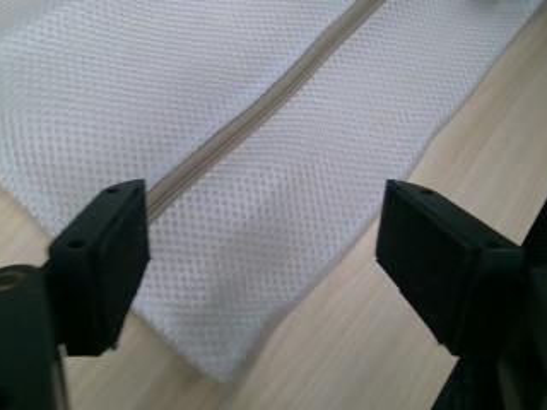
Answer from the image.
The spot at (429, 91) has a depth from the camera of 23cm.
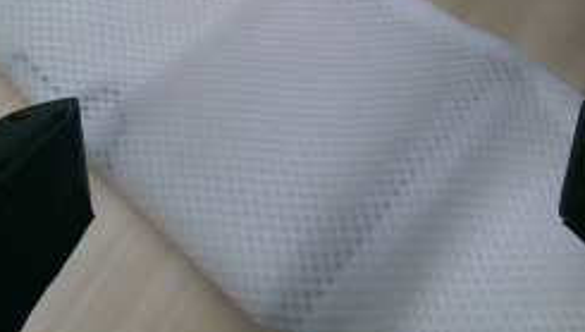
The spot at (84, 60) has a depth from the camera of 22cm.
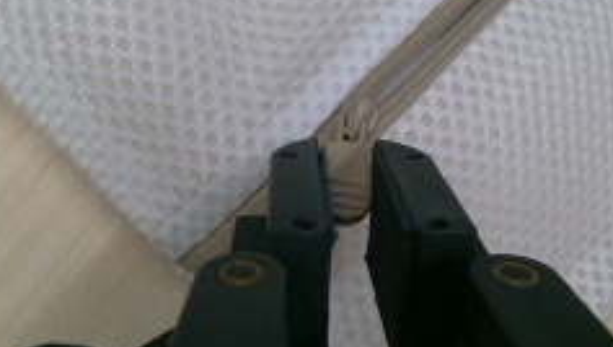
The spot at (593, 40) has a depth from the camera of 16cm.
